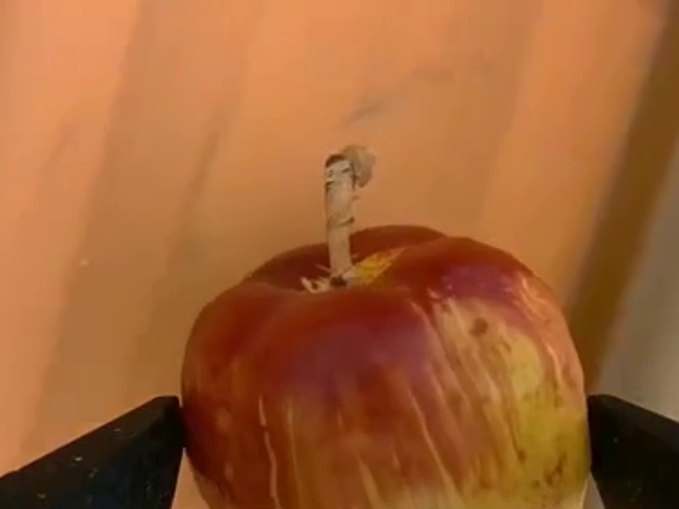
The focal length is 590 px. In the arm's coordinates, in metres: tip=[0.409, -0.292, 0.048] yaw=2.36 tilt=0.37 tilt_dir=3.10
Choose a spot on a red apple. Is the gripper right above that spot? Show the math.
Red apple: pixel (384, 426)
Spot straight below the gripper: (390, 417)
Gap right in the picture ≈ -0.011 m
Gap up in the picture ≈ 0.006 m
Picture right, in the arm's axes = (cos(yaw), sin(yaw)) = (cos(2.36), sin(2.36)) = (-0.710, 0.704)
Picture up, in the arm's axes = (-sin(yaw), cos(yaw)) = (-0.704, -0.710)
Move = gap right · picture right + gap up · picture up = -0.011 · (-0.710, 0.704) + 0.006 · (-0.704, -0.710) = (0.004, -0.012) m
Target = tip + move = (0.409, -0.292) + (0.004, -0.012) = (0.413, -0.304) m
Length of the move = √(0.004² + (-0.012)²) = 0.013 m
Lined up (within 0.02 m)? 0.013 < 0.02, so yes
